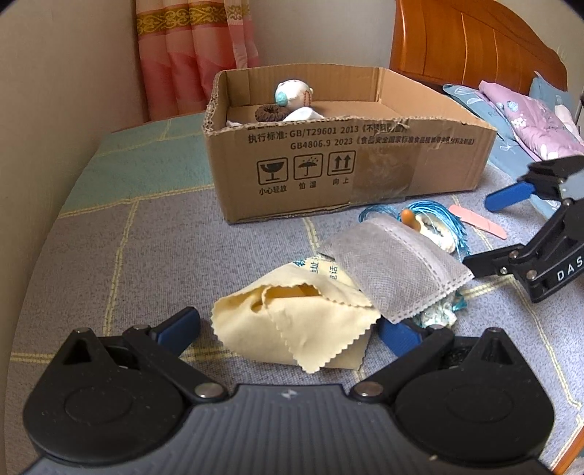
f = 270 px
Taking point (422, 421) as the closer one, how much farther is point (198, 291) (cm)? Around 11.9 cm.
how far apart the yellow cloth seen at (292, 325) and point (361, 121)
Answer in cm. Around 13.1 cm.
What's the spatial distance between point (461, 213) and point (93, 80) (cm)? Around 55.3 cm.
which one is more distant point (93, 80) or the yellow cloth seen at (292, 325) Point (93, 80).
What is the distance between the camera and point (461, 213) (cm)? Around 21.7 cm.
